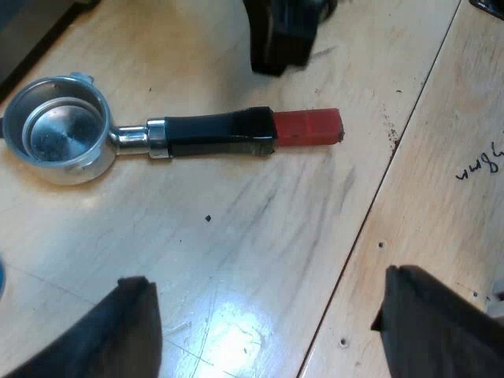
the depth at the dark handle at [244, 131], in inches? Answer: I'd estimate 12.2 inches.
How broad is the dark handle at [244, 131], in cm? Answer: 2.5 centimeters
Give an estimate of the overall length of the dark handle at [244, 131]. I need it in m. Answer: That's around 0.071 meters.
